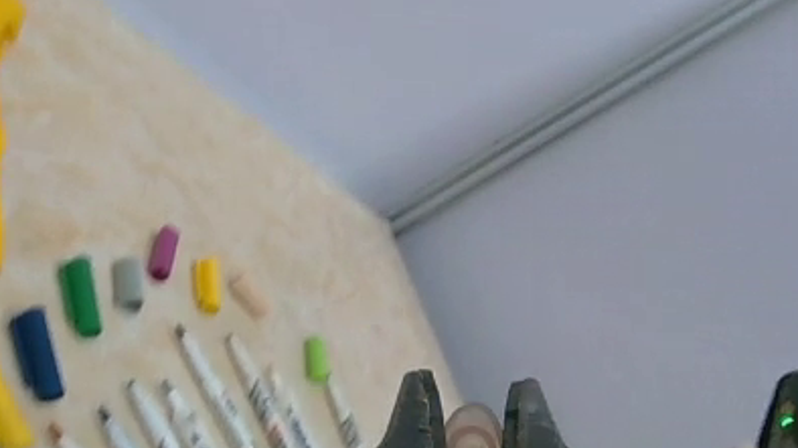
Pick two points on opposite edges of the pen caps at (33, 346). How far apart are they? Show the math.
Real size: about 4.0 cm
Endpoints: (24, 311), (47, 400)
Size in pixels = sqrt((47 - 24)^2 + (400 - 311)^2) = 92 px
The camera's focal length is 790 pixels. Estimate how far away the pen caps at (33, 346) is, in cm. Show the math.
Depth = focal length * real size / size in pixels = 790 * 4.0 / 92 = 34.3 cm
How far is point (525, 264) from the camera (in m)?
0.936
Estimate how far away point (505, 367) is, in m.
0.906
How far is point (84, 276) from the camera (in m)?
0.380
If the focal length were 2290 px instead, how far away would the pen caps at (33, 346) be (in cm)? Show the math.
Depth = focal length * real size / size in pixels = 2290 * 4.0 / 92 = 99.6 cm
